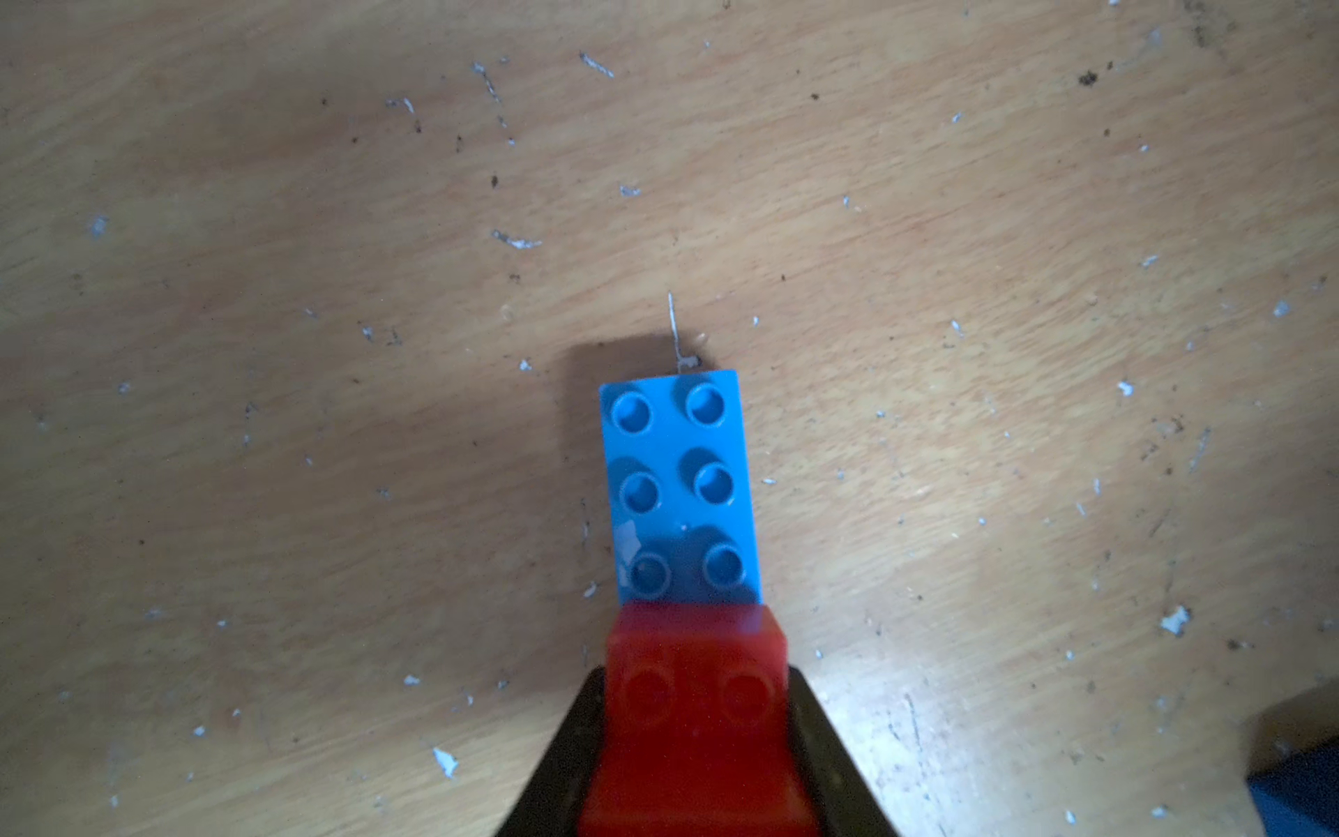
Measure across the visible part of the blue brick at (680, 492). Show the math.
Real size: about 2.8 cm
Edge pixels: (610, 500), (750, 485)
Size in pixels = sqrt((750 - 610)^2 + (500 - 485)^2) = 141 px
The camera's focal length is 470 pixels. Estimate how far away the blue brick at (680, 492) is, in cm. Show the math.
Distance from the camera = focal length * real size / size in pixels = 470 * 2.8 / 141 = 9.3 cm
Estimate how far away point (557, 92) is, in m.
0.12
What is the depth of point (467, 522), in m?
0.12
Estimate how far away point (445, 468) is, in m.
0.12
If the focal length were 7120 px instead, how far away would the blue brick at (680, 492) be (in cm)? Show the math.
Distance from the camera = focal length * real size / size in pixels = 7120 * 2.8 / 141 = 141.4 cm
